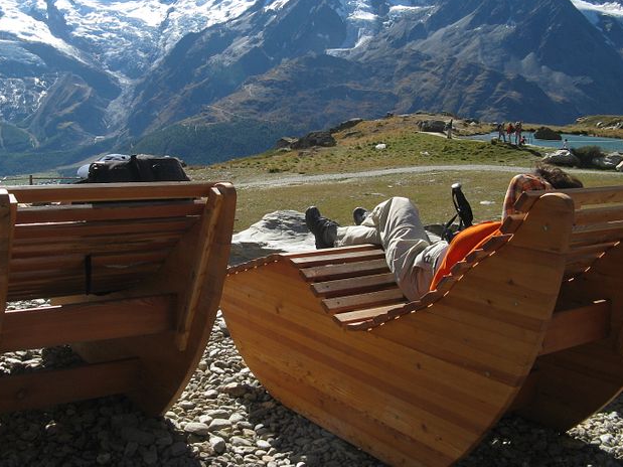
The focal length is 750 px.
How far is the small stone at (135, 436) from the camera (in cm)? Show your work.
Edges: (120, 431), (154, 440)
Physical size ≈ 30.0 cm
Size in pixels = sqrt((154 - 120)^2 + (440 - 431)^2) = 35 px
Distance = focal length * physical size / size in pixels = 750 * 30.0 / 35 = 642.9 cm
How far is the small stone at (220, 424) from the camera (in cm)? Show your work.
Edges: (208, 426), (232, 424)
Physical size ≈ 22.1 cm
Size in pixels = sqrt((232 - 208)^2 + (426 - 424)^2) = 24 px
Distance = focal length * physical size / size in pixels = 750 * 22.1 / 24 = 690.6 cm
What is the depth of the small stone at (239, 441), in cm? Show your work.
Edges: (229, 441), (251, 441)
Physical size ≈ 19.0 cm
Size in pixels = 251 - 229 = 22 px
Distance = focal length * physical size / size in pixels = 750 * 19.0 / 22 = 647.7 cm
